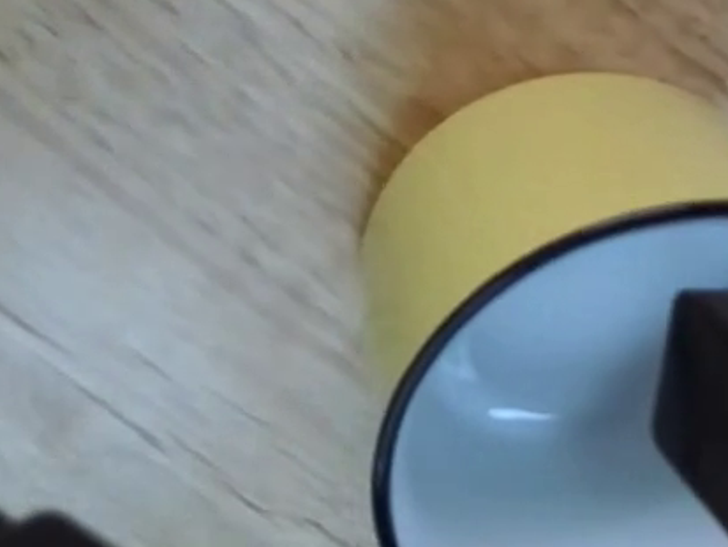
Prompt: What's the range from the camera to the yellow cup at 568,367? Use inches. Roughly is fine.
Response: 12 in

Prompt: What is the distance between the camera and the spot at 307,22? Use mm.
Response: 262 mm

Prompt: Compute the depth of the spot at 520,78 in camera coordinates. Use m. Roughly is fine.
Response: 0.27 m

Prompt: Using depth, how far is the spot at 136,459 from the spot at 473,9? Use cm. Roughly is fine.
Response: 13 cm

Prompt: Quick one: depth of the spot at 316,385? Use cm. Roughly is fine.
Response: 30 cm

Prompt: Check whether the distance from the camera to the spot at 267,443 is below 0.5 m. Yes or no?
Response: yes

